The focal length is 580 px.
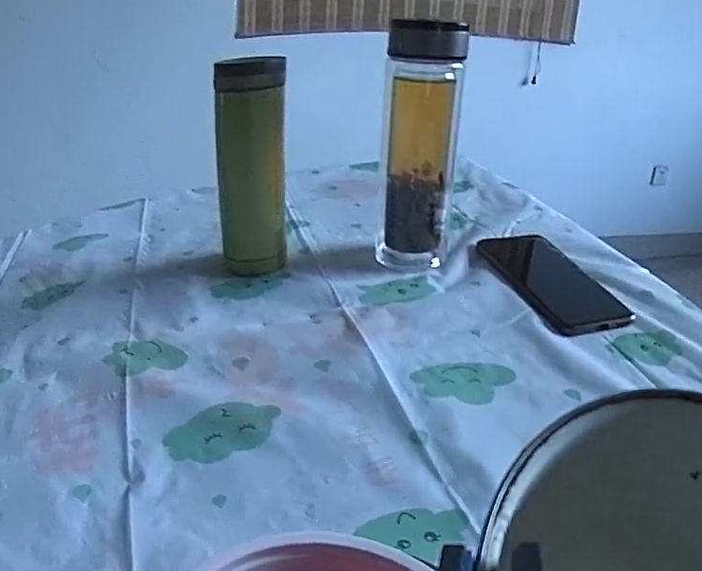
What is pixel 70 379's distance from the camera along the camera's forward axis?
38.6 cm

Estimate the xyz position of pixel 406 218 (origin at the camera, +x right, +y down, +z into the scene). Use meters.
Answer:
(0.046, -0.058, 0.500)

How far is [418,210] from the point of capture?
495 millimetres

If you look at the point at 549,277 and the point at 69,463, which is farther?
the point at 549,277

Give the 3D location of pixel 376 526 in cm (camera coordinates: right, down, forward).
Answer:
(1.0, 11.7, 26.8)

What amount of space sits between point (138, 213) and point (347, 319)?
0.371 meters

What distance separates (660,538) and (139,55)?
70.63 inches

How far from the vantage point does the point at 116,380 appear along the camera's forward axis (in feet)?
1.249

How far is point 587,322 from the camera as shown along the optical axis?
0.420m

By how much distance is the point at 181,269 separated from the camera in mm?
526

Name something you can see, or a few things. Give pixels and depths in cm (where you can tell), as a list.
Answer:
- dark phone (554, 285): 46.9 cm
- green flask (249, 166): 47.2 cm
- glass tea bottle (424, 147)

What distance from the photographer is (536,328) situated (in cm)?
42.0

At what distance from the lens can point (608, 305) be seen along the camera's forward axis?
0.442m

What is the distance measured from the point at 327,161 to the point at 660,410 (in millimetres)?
1844

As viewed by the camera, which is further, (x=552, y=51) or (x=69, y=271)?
(x=552, y=51)

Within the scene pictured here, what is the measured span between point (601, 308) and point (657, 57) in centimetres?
210.1

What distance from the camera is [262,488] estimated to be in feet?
0.961
